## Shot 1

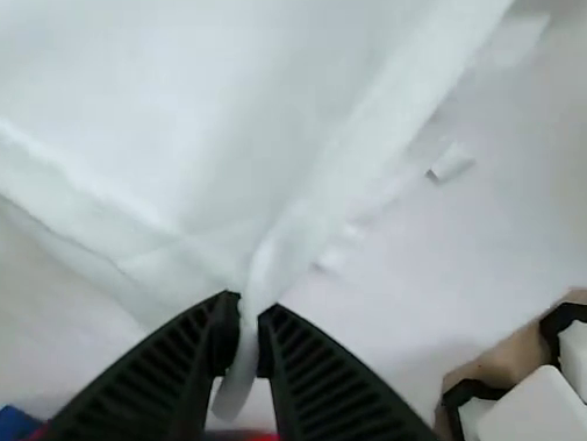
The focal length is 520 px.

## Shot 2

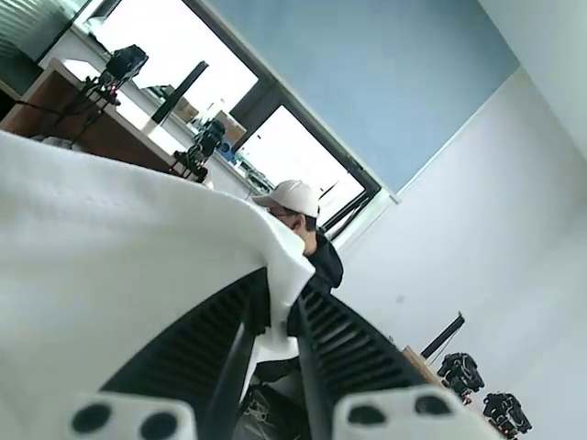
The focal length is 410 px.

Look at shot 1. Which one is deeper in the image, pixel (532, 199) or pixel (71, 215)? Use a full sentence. Depth comparison of pixel (71, 215) and pixel (532, 199): the farther is pixel (532, 199).
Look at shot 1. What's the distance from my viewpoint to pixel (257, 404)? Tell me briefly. Pixel (257, 404) lies at roughly 228 mm from the camera.
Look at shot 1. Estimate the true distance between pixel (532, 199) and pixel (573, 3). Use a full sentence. Measured point to point, pixel (532, 199) and pixel (573, 3) are 67 mm apart.
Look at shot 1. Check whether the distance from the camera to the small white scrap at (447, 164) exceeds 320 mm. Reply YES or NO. NO
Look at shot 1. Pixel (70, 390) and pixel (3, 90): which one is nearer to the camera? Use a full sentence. For pixel (70, 390) versus pixel (3, 90), closer to the camera is pixel (3, 90).
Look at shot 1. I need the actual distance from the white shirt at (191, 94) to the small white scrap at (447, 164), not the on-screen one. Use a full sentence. The estimated distance from the small white scrap at (447, 164) to the white shirt at (191, 94) is 93 mm.
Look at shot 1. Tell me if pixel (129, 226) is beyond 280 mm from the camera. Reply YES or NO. NO
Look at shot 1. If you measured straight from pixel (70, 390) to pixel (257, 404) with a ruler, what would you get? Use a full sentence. Pixel (257, 404) lies at a distance from pixel (70, 390) of about 79 mm.
